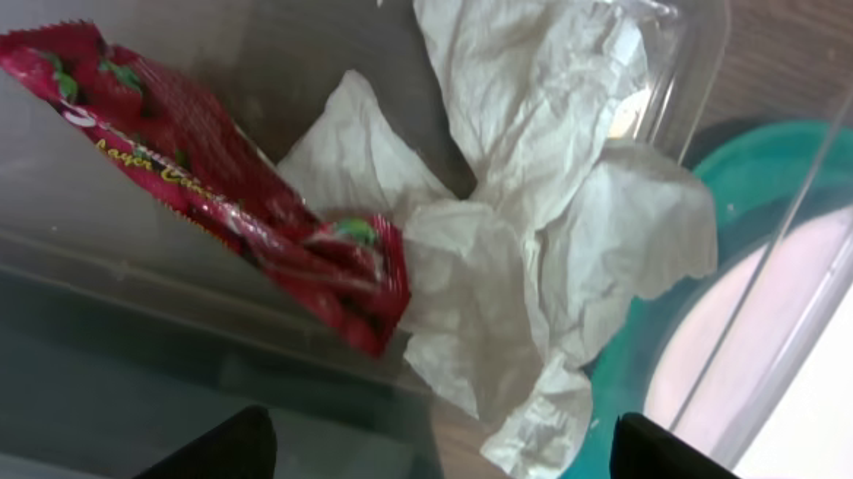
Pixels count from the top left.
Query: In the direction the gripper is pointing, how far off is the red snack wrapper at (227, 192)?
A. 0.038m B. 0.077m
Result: B
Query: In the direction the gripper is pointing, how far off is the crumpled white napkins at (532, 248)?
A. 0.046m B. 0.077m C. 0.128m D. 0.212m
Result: B
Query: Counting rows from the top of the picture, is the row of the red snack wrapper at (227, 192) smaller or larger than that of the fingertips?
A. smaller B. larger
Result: A
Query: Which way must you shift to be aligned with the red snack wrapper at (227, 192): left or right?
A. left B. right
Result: A
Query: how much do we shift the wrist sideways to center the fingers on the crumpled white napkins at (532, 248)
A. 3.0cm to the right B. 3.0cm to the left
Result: A
